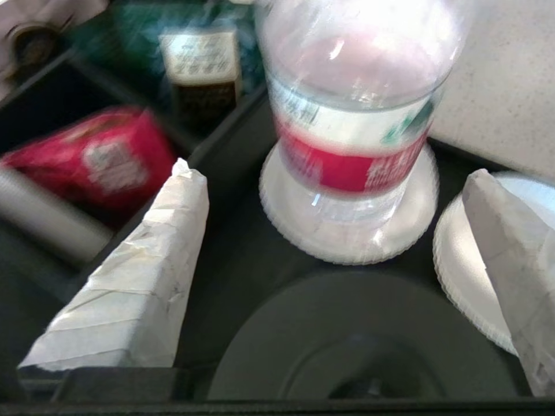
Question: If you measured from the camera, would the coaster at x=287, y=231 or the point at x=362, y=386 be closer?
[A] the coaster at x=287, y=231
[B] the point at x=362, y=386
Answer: [B] the point at x=362, y=386

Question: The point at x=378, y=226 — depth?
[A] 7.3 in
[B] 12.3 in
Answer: [A] 7.3 in

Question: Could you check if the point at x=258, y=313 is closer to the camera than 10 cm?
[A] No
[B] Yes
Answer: [A] No

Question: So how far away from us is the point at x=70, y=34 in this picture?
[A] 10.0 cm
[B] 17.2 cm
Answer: [B] 17.2 cm

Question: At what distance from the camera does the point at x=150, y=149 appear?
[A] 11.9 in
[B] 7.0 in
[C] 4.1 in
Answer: [B] 7.0 in

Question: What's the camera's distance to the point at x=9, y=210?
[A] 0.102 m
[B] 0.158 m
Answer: [B] 0.158 m

